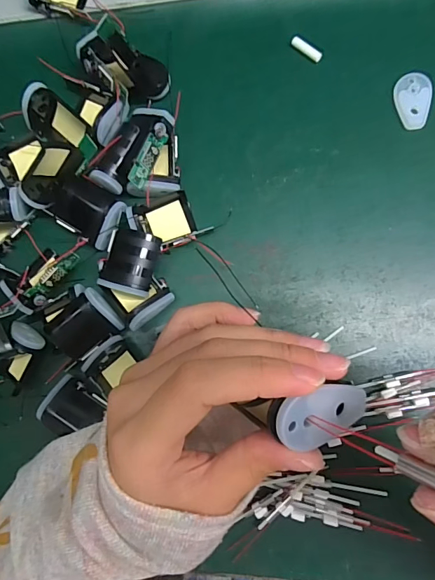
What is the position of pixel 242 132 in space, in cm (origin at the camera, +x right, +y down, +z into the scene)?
(1.6, -10.8, 29.4)

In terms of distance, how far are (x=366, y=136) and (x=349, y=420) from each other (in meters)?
0.210

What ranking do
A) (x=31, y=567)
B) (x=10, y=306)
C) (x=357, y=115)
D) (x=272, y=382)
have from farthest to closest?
(x=357, y=115)
(x=10, y=306)
(x=31, y=567)
(x=272, y=382)

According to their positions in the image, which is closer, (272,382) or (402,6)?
(272,382)

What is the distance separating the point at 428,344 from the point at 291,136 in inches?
6.44

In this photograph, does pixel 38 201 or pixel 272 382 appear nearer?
pixel 272 382

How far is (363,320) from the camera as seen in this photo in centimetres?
27.2

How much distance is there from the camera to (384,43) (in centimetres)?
28.9

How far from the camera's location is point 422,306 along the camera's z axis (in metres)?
0.270

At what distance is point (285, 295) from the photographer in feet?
0.909

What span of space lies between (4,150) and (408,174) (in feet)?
0.929

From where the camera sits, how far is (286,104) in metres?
0.294

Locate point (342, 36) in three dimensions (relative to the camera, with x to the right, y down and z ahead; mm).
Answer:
(82, -168, 293)

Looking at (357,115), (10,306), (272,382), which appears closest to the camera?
(272,382)

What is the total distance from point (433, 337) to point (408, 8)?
0.214 m

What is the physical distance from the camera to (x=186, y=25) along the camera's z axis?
302 mm

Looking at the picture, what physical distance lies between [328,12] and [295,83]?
0.050 metres

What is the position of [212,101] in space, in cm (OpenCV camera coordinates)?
(-0.4, -13.0, 29.5)

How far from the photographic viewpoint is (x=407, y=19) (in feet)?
0.947

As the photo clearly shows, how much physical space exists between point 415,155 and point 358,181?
3.7cm

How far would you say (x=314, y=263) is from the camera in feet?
0.913

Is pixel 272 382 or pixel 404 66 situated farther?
pixel 404 66

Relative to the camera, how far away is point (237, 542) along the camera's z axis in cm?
25.6
